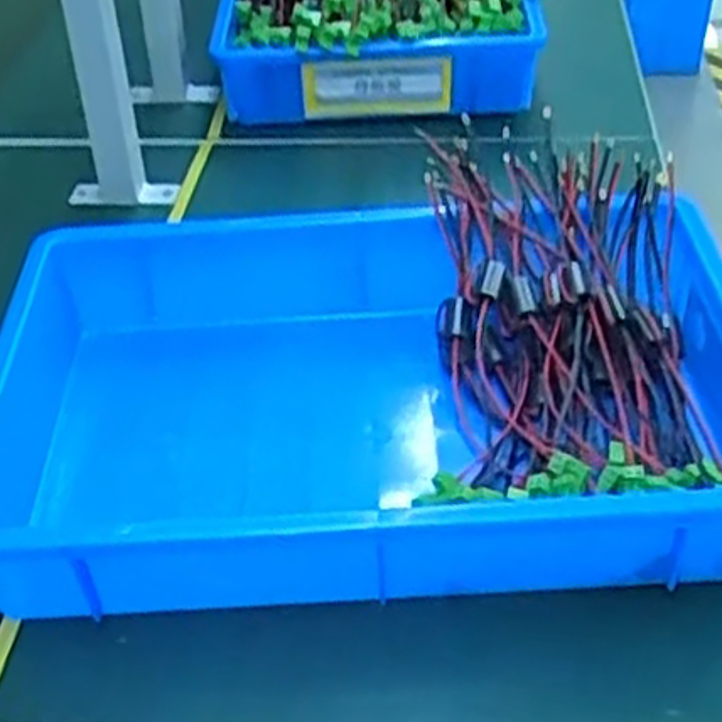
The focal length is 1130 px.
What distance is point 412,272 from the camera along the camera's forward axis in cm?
74.1

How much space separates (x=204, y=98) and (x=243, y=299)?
32.1 centimetres

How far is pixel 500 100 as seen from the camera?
973mm

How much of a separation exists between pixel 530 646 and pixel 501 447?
0.441 feet

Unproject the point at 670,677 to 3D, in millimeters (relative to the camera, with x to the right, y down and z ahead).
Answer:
(150, 153, 542)

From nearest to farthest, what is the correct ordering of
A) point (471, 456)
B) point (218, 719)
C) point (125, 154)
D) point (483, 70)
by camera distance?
point (218, 719) → point (471, 456) → point (125, 154) → point (483, 70)

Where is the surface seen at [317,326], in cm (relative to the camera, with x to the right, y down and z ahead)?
(-2.9, -2.3, 77.2)

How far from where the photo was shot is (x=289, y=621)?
58.4cm

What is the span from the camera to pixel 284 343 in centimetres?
77.0

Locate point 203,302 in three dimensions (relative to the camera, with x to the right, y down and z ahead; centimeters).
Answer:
(-10.7, -3.9, 76.6)

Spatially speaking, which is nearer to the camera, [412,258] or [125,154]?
[412,258]

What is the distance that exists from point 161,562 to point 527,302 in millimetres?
290

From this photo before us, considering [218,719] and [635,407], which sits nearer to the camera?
[218,719]

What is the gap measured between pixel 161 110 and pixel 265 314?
285 millimetres

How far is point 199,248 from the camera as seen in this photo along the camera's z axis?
74.4 centimetres

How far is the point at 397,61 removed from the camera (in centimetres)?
93.3

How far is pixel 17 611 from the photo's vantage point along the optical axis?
57.4 centimetres

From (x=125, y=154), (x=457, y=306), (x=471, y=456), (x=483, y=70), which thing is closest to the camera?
(x=471, y=456)

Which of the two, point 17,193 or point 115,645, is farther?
point 17,193

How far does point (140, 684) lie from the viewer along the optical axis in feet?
1.794

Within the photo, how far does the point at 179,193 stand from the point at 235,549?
43.2 cm

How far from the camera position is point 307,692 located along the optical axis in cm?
55.0

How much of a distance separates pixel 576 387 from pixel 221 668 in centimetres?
26.7
